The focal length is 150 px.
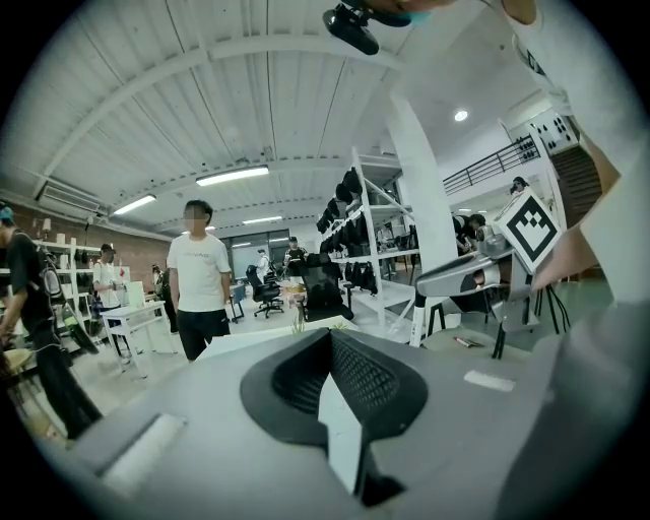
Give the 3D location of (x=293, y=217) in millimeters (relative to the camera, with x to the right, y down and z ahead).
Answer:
(-1036, -1170, 4491)

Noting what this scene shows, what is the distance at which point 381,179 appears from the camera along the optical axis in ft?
5.093

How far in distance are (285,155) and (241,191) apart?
1507 millimetres

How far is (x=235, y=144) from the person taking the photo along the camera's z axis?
5.655 ft

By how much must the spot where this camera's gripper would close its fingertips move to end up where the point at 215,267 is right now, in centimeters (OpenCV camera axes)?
(-93.6, 3.9, 100.4)

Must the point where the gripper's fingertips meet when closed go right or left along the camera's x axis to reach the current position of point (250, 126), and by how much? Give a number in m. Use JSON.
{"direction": "left", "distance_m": 0.992}

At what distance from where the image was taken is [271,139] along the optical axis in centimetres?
182.5

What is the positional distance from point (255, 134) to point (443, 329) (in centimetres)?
295.9

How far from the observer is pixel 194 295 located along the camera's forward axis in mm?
977

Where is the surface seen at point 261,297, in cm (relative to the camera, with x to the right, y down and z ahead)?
(-138.1, 85.3, 302.0)

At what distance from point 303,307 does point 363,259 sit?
859mm

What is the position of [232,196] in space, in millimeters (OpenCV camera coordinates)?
(-2268, -1432, 3180)

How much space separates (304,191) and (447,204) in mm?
3355

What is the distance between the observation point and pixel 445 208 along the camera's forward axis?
3.418 feet

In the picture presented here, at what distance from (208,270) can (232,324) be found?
7.289 ft

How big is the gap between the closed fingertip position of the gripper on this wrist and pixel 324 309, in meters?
1.788

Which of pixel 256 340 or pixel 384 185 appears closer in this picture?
pixel 256 340

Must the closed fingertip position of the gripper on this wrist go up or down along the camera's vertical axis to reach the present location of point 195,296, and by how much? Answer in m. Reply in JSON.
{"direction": "down", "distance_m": 0.262}

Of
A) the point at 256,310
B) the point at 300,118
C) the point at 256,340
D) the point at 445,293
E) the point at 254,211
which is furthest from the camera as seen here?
the point at 254,211

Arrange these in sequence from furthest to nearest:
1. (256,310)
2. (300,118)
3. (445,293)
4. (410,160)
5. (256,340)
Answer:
(256,310) → (300,118) → (410,160) → (256,340) → (445,293)

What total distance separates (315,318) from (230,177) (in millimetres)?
2324

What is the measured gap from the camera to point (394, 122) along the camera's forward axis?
1152 mm

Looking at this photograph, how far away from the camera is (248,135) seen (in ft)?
5.360

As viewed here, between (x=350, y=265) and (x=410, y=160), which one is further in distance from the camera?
(x=350, y=265)

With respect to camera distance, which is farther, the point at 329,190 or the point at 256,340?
the point at 329,190

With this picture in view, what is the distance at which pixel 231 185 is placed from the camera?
2718 millimetres

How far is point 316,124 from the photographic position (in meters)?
1.702
